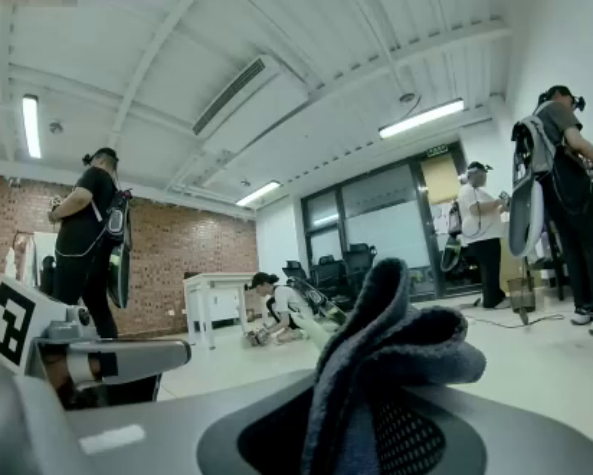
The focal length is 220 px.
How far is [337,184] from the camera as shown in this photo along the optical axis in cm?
458.5

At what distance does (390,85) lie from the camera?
2.46 meters

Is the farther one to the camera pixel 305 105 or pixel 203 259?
pixel 203 259

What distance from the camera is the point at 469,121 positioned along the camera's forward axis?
2580mm

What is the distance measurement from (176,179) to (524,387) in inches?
188.30

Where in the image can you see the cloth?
[369,351]

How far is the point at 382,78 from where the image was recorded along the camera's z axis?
2365mm

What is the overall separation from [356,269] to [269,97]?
8.413 feet

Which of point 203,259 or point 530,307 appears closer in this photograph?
point 530,307

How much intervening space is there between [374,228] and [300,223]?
170.3cm

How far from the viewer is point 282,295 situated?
2.03 metres

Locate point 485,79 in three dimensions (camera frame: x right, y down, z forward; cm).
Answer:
(242.8, -234.8, 198.5)

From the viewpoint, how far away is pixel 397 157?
144.48 inches

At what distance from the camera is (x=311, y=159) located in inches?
161.29

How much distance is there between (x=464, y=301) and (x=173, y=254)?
4835 mm

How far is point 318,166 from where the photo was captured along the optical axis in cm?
432.8

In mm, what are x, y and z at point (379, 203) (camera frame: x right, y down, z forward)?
(1525, -667, 3878)

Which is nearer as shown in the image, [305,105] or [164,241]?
[305,105]
